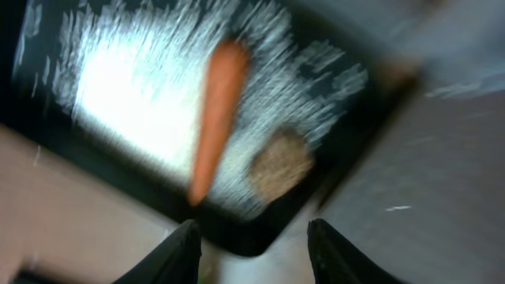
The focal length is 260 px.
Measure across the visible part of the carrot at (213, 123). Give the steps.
Real size ≈ 2.4 cm
Opposite edges: (201, 121), (232, 127)
Apparent size = √((232 - 201)² + (127 - 121)²) = 32 px
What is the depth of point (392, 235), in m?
0.244
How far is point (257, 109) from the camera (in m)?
0.210
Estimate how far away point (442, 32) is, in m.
0.181
